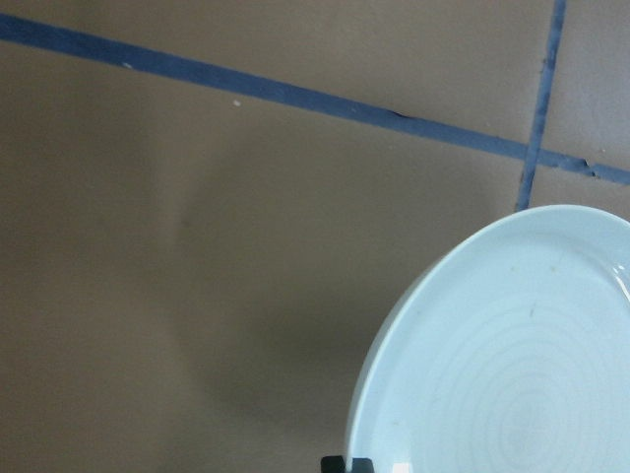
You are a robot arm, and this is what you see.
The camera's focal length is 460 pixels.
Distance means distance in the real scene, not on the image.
**How far does the spot at pixel 565,260 sit from the spot at pixel 586,326? Reply in plain English.**
I get 3.7 centimetres.

**The spot at pixel 178,53 and the spot at pixel 557,190: which of them is farther from the lens? Reply in plain English.**
The spot at pixel 557,190.

**What depth does the camera see the spot at pixel 586,326 at? Reply in plain English.**
21.8 centimetres.

**the depth at the spot at pixel 565,260? Reply in plain English.**
I'd say 20.8 centimetres.

**Estimate how far from the lens the spot at pixel 181,192 is. Reply in plain English.**
It's 20.2 centimetres away.

**The spot at pixel 288,18 — depth? Reply in plain English.**
Its depth is about 21.1 centimetres.

